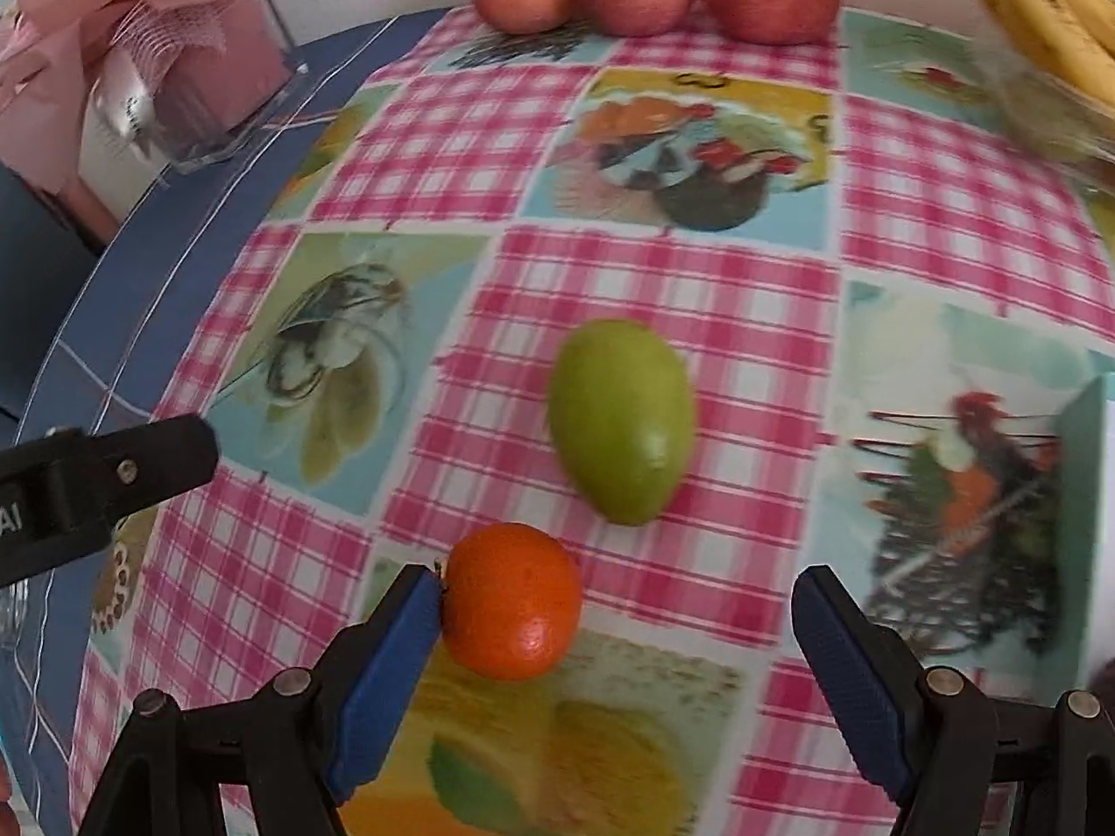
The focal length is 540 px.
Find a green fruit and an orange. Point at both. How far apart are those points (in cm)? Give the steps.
Green fruit: at (617, 387), depth: about 12.7 cm
Orange: at (511, 605), depth: about 11.4 cm
Difference in the image plane: about 5.4 cm
Depth difference = 12.7 - 11.4 = 1.3 cm
Straight-line distance = sqrt(difference in the image plane^2 + depth difference^2) = sqrt(5.4^2 + 1.3^2) = 5.6 cm
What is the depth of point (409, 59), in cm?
28.8
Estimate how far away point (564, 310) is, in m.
0.177
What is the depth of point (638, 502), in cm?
13.0
